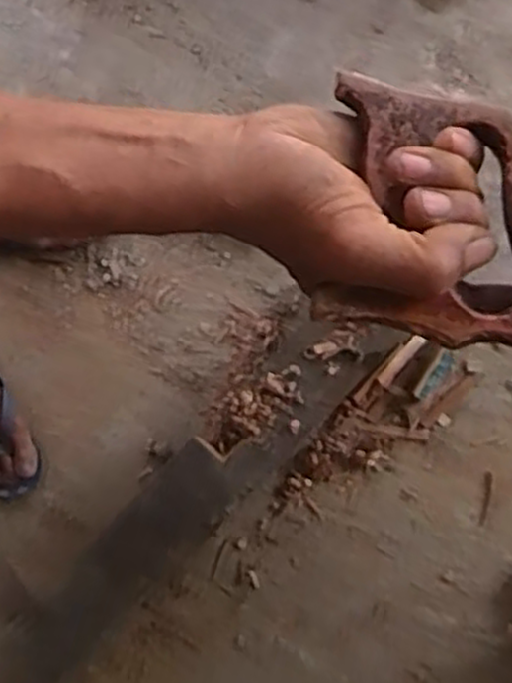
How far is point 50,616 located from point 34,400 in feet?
0.929

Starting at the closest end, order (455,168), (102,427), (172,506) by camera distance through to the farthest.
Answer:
(455,168) → (172,506) → (102,427)

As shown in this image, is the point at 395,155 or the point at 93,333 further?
the point at 93,333

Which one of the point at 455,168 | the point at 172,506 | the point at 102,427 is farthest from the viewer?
the point at 102,427

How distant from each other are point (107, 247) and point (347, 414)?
421mm

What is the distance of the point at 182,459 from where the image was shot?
1060 millimetres

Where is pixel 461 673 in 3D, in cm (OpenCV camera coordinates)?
(26.8, 42.9, 106.8)

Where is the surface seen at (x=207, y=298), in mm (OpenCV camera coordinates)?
(-70, -63, 1135)

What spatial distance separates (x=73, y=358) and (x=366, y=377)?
0.412 metres

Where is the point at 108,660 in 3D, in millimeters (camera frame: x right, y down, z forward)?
(-193, 415, 1092)

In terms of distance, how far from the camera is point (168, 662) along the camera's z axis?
1.094 m

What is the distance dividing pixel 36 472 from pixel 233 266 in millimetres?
386

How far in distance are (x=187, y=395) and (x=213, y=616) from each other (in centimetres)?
29.3

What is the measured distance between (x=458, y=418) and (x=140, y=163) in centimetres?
86.1

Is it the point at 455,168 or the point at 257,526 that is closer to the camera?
the point at 455,168

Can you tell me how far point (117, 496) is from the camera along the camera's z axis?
110.0 centimetres

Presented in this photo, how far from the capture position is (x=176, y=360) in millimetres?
1130

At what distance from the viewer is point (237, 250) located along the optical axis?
1.145 metres

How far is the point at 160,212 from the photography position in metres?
0.342

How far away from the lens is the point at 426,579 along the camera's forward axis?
1.084 metres

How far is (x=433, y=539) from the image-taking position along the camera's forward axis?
1.096m

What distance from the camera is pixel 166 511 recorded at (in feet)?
3.318

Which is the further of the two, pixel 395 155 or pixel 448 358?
pixel 448 358
